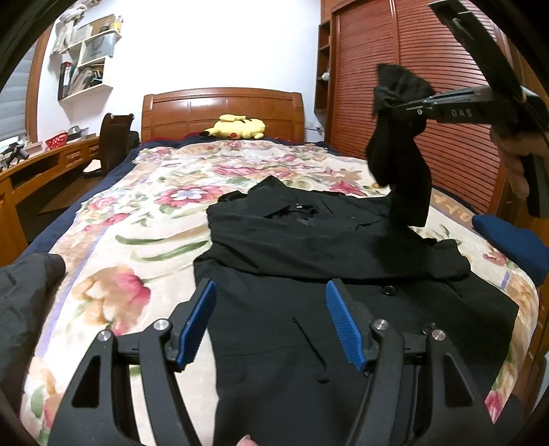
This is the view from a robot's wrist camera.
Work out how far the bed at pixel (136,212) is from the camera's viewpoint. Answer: 18.9 inches
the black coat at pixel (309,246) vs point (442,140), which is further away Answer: point (442,140)
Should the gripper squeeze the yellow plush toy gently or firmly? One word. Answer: Gently
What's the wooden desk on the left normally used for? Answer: It's used as a surface for working, writing or keeping things on.
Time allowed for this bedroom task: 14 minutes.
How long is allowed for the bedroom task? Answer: 14 minutes
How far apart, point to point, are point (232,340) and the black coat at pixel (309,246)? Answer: 7.6 inches
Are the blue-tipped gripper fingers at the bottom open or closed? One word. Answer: Open
